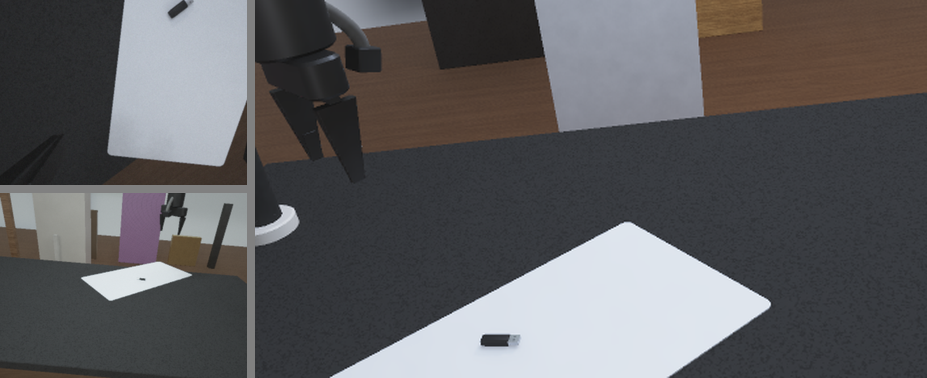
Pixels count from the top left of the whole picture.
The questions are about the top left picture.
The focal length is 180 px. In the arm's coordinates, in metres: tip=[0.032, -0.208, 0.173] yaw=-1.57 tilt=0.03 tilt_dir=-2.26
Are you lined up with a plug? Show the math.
Plug: at (180, 7)
Where the gripper would land: (139, 56)
Gap right in the image ≈ 0.065 m
Gap up in the image ≈ 0.085 m
Image right, in the arm's axes = (cos(yaw), sin(yaw)) = (cos(-1.57), sin(-1.57)) = (0.001, -1.000)
Image up, in the arm's axes = (-sin(yaw), cos(yaw)) = (1.000, 0.001)
Move = gap right · image right + gap up · image up = 0.065 · (0.001, -1.000) + 0.085 · (1.000, 0.001) = (0.085, -0.065) m
Target = tip + move = (0.032, -0.208) + (0.085, -0.065) = (0.117, -0.273) m
Length of the move = √(0.085² + (-0.065)²) = 0.107 m
Lined up (within 0.02 m)? 0.107 ≥ 0.02, so no
